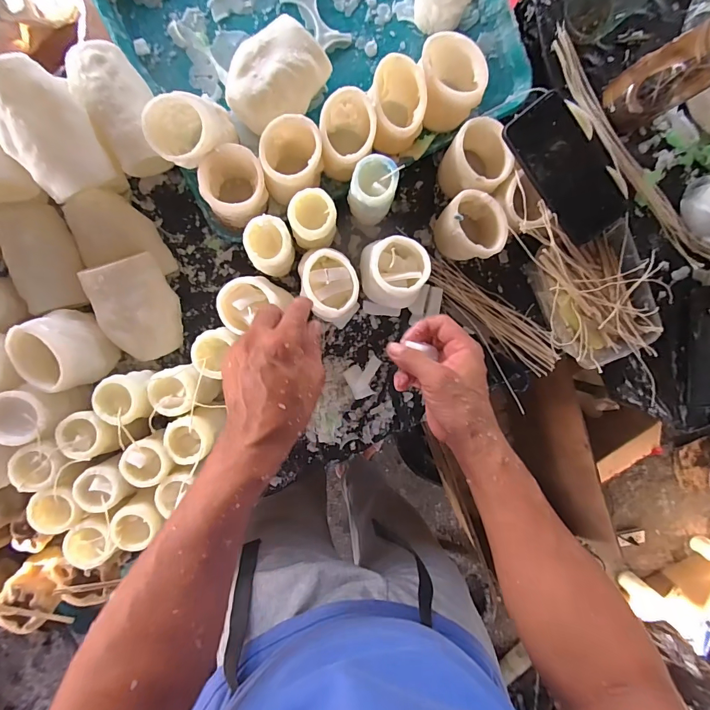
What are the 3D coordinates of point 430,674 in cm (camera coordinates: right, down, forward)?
(5.3, 22.1, 27.1)

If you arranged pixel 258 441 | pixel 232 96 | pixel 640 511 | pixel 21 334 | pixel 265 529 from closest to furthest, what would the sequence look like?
pixel 258 441
pixel 21 334
pixel 232 96
pixel 265 529
pixel 640 511

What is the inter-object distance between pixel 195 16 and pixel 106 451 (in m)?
0.515

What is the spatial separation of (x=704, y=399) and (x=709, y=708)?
2.674 ft

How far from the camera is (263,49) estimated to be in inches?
16.97

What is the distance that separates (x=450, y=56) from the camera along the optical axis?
1.411ft

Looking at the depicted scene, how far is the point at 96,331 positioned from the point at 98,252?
9.0 cm

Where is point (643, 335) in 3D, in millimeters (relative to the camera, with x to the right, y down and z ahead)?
(367, -24, 498)

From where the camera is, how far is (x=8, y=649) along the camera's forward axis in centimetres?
123.9

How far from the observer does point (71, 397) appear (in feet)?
1.486

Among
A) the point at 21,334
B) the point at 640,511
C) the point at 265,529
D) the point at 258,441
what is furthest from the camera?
the point at 640,511

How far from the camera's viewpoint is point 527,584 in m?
0.345

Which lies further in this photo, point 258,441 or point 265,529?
point 265,529

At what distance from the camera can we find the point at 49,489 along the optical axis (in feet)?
1.354

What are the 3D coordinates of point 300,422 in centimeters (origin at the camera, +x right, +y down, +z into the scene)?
(-4.5, 5.6, 32.6)

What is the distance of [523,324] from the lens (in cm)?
52.9

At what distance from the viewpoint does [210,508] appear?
296 mm

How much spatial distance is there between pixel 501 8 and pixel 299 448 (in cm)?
60.8

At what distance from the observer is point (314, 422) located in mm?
520

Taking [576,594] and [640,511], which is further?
[640,511]

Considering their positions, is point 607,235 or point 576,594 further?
point 607,235

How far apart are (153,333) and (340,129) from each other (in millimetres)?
332

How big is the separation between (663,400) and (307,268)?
1.673ft
